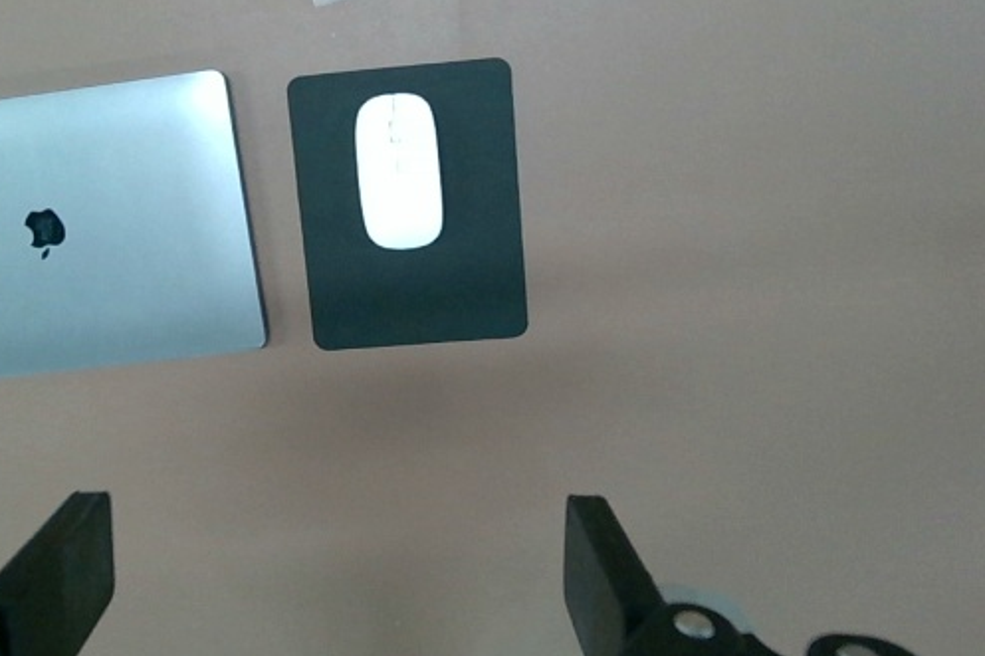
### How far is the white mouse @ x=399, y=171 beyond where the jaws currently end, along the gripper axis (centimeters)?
40.9 cm

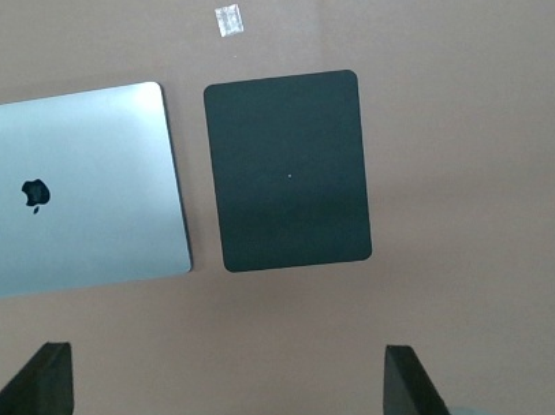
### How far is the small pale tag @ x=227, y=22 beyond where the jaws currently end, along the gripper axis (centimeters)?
40.7 cm

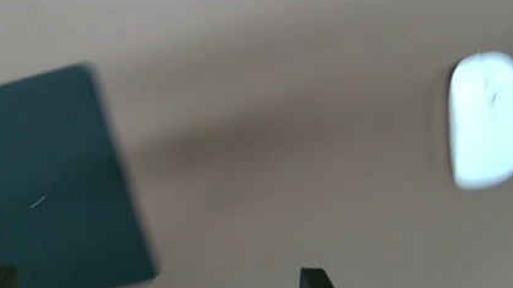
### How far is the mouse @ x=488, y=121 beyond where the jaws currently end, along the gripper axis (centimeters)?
24.2 cm

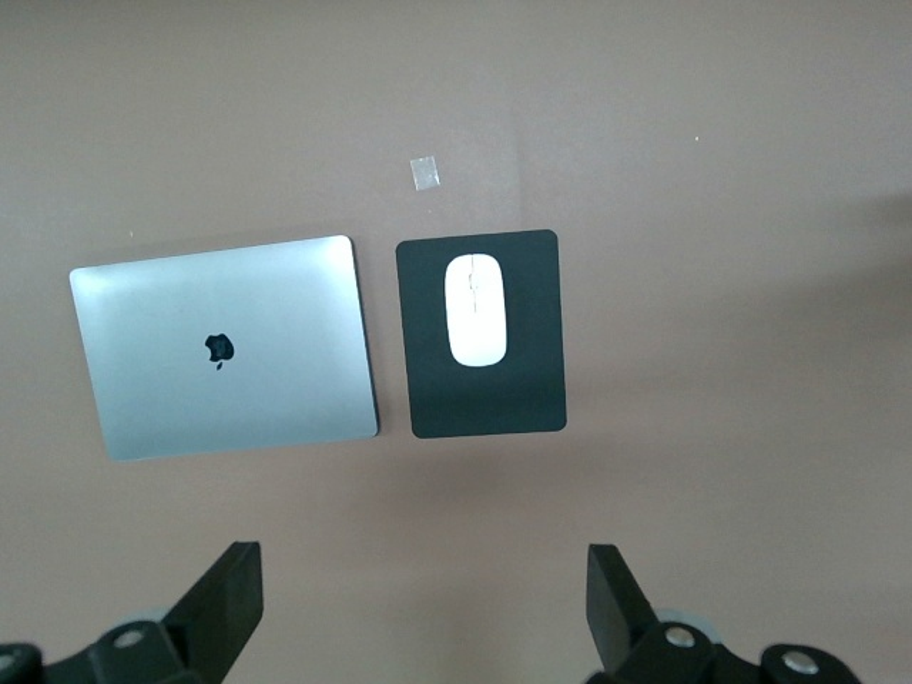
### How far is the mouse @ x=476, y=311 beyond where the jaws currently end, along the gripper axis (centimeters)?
40.8 cm

